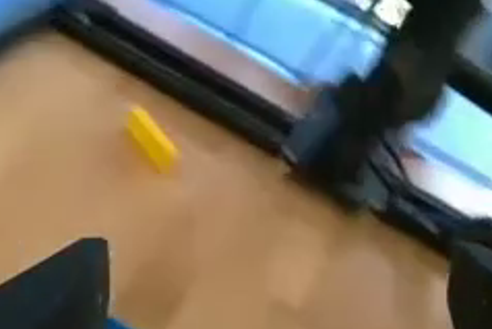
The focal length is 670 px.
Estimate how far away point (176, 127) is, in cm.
74.3
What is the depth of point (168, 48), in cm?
82.6
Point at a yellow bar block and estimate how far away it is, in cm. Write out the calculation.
Position in the image: (158, 147)
Endpoints: (128, 112), (172, 165)
Span in pixels = √((172 − 128)² + (165 − 112)²) = 69 px
Physical span ≈ 7.4 cm
Depth = focal length × physical span ÷ span in pixels = 670 × 7.4 ÷ 69 = 71.9 cm
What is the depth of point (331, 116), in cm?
73.6
